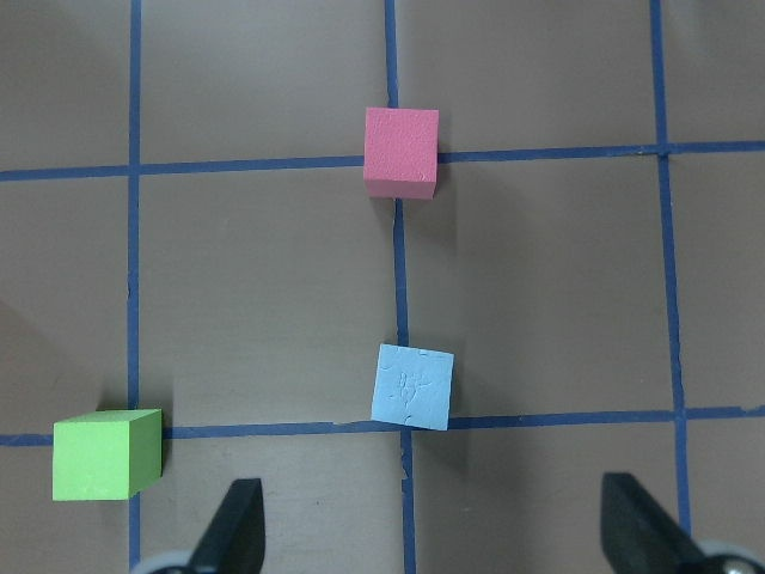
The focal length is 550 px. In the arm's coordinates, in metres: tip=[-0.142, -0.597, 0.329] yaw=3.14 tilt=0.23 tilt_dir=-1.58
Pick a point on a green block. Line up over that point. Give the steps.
Green block: at (106, 452)
Spot straight below the gripper: (406, 405)
Offset right in the image ≈ -0.232 m
Offset up in the image ≈ -0.030 m
Image right, in the arm's axes = (cos(yaw), sin(yaw)) = (cos(3.14), sin(3.14)) = (-1.000, 0.002)
Image up, in the arm's axes = (-sin(yaw), cos(yaw)) = (-0.002, -1.000)
Move = offset right × image right + offset up × image up = -0.232 × (-1.000, 0.002) + (-0.030) × (-0.002, -1.000) = (0.232, 0.030) m
New position = tip + move = (-0.142, -0.597) + (0.232, 0.030) = (0.090, -0.567) m
Length of the move = √(0.232² + 0.030²) = 0.234 m
Lined up before the move (within 0.02 m)? 0.234 ≥ 0.02, so no
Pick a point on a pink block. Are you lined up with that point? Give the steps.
Pink block: at (401, 151)
Spot straight below the gripper: (406, 405)
Offset right in the image ≈ 0.001 m
Offset up in the image ≈ 0.202 m
Image right, in the arm's axes = (cos(yaw), sin(yaw)) = (cos(3.14), sin(3.14)) = (-1.000, 0.002)
Image up, in the arm's axes = (-sin(yaw), cos(yaw)) = (-0.002, -1.000)
Move = offset right × image right + offset up × image up = 0.001 × (-1.000, 0.002) + 0.202 × (-0.002, -1.000) = (-0.001, -0.202) m
New position = tip + move = (-0.142, -0.597) + (-0.001, -0.202) = (-0.143, -0.799) m
Length of the move = √((-0.001)² + (-0.202)²) = 0.202 m
Lined up (within 0.02 m)? 0.202 ≥ 0.02, so no
